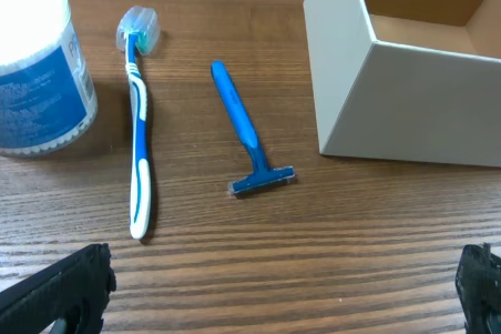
Input: For someone behind the camera facing the same way, is the box at pixel [477, 62] on their left-hand side? Answer in JSON.
Output: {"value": "no"}
Input: Coming at the white-lidded blue jar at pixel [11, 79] from the side nearest the gripper: is that from the right or left in the image? Answer in JSON.
Output: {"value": "right"}
Input: On a round trip from its current spot to the white-lidded blue jar and back, does the gripper's outbound leg head left in the camera view? Answer in JSON.
Output: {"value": "yes"}
